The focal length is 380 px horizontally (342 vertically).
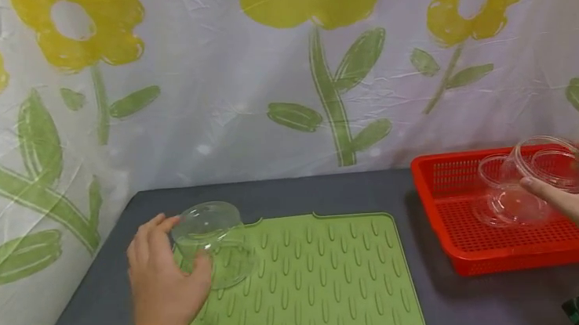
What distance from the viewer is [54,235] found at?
60.6 centimetres

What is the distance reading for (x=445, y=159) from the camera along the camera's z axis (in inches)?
27.05

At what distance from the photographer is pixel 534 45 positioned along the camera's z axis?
0.643 m

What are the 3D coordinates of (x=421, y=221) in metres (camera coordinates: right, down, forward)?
(0.247, 0.125, 0.684)

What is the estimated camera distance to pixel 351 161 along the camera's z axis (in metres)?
0.822

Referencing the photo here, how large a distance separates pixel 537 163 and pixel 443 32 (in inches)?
12.21

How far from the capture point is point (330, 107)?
0.746 metres

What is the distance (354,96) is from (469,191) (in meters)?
0.311

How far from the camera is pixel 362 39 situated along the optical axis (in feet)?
2.109

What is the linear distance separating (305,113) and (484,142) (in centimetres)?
40.7

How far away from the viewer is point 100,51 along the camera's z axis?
2.147ft

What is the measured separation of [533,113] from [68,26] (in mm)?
851

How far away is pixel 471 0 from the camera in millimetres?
572

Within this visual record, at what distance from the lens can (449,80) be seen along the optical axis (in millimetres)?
685

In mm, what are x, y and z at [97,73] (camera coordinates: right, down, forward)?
(-303, -160, 679)

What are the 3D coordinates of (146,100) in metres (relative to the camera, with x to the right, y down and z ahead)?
(-0.245, -0.121, 0.720)

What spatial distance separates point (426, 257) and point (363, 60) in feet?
1.329
